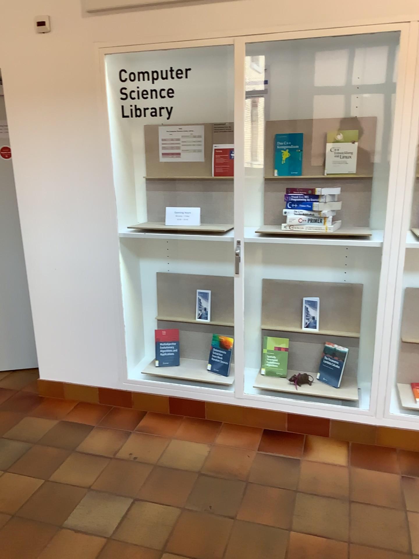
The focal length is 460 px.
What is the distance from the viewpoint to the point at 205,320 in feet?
10.2

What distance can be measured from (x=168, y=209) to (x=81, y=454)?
1.51 meters

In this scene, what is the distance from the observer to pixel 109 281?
285cm

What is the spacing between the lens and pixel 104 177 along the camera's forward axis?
268 centimetres

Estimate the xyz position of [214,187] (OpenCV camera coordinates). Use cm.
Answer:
(3, -53, 288)

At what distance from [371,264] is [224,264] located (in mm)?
899

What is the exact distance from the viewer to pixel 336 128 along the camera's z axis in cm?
260

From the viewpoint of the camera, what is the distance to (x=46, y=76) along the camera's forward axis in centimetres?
263

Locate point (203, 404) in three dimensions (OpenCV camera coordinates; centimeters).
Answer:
(-4, 81, 289)

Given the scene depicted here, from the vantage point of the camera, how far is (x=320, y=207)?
2516 mm

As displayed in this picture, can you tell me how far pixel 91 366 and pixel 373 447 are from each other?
1796mm

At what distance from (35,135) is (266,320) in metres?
1.80

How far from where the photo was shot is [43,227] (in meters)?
2.86

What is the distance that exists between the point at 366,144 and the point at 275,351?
4.42 feet

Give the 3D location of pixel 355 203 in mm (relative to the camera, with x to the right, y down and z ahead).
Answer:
(842, -402, 2656)

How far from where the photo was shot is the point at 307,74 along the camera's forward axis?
2596 mm

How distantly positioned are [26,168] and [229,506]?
220cm

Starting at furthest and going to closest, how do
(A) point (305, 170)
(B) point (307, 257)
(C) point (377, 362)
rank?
(B) point (307, 257) > (A) point (305, 170) > (C) point (377, 362)

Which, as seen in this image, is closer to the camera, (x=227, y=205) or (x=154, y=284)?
(x=227, y=205)

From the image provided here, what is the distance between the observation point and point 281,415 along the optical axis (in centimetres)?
274

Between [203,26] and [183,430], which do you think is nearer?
[203,26]

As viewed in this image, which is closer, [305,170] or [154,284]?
[305,170]

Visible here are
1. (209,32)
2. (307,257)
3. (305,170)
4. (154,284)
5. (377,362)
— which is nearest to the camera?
(209,32)
